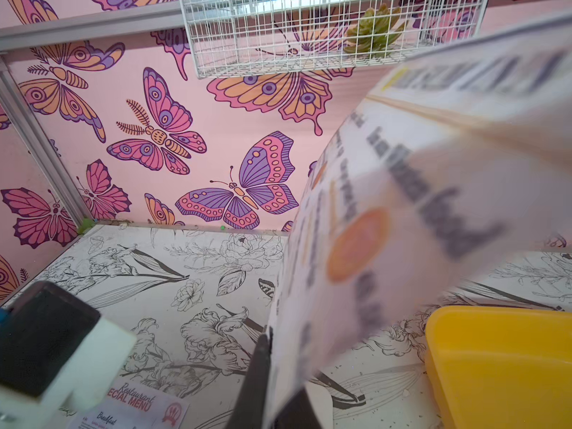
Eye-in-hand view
<question>Which is closer: the point at <178, 235>, the point at <11, 412>?</question>
<answer>the point at <11, 412></answer>
<question>Which is closer: the point at <489, 299>, the point at <482, 384>?</question>
<answer>the point at <482, 384></answer>
<question>Which is closer: the point at <82, 178>, the point at <21, 82>?</question>
<answer>the point at <21, 82></answer>
<question>How distant is the point at <482, 384> from the point at <1, 133>?</question>
<answer>93.0 cm</answer>
<question>How far does the camera sit from the point at <1, 133>?</question>
<answer>47.2 cm</answer>
